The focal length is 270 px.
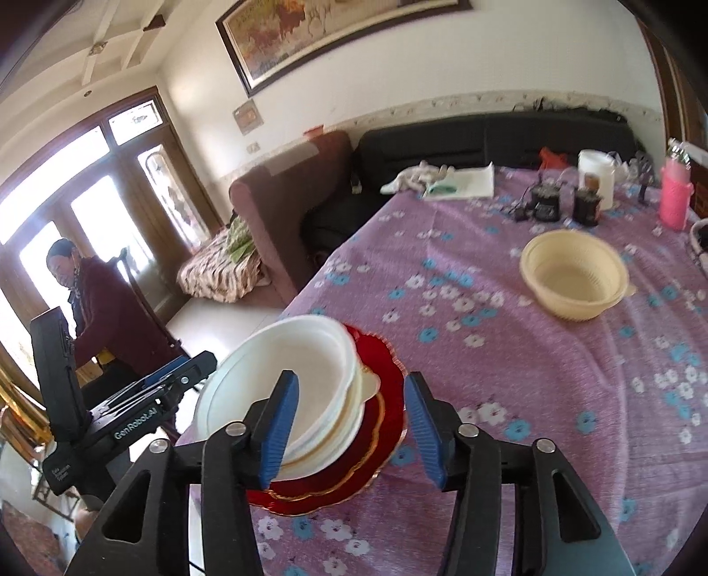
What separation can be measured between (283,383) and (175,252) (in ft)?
10.67

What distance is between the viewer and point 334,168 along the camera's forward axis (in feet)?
5.30

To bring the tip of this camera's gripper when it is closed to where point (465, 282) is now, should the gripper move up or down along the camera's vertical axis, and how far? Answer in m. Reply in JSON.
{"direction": "up", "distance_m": 0.068}

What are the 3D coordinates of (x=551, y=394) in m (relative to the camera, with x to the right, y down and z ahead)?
(0.188, 0.082, 0.193)

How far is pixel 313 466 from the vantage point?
16.6cm

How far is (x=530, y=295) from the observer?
27.8 centimetres

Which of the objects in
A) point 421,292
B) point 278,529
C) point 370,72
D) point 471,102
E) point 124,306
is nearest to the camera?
point 278,529

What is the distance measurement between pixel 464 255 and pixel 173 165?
341.9cm

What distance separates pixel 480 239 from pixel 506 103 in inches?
58.16

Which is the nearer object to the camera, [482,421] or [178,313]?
[482,421]

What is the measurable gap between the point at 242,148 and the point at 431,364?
2.81 metres

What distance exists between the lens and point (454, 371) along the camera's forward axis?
0.839ft

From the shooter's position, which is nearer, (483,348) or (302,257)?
(483,348)

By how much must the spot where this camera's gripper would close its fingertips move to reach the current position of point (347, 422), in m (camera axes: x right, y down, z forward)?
(-0.003, 0.042, 0.043)

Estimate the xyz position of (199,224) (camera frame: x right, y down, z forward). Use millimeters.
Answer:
(-1843, -995, 2871)

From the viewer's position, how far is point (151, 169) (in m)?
2.17

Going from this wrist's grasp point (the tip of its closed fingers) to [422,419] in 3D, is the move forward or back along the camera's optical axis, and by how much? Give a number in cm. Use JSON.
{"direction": "back", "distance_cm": 4.2}

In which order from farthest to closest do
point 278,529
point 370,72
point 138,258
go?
point 138,258 → point 370,72 → point 278,529

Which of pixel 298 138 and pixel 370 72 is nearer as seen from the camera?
pixel 370 72

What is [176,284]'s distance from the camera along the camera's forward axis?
265.2cm

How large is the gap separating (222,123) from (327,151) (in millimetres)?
1539

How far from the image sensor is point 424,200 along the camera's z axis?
23.24 inches

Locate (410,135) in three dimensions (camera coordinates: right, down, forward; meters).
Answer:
(0.370, -1.031, 1.383)

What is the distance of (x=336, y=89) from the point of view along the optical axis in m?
1.50

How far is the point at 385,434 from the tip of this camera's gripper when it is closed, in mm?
99

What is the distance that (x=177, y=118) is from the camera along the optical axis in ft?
7.30

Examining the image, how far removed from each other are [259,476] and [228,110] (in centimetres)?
295.2
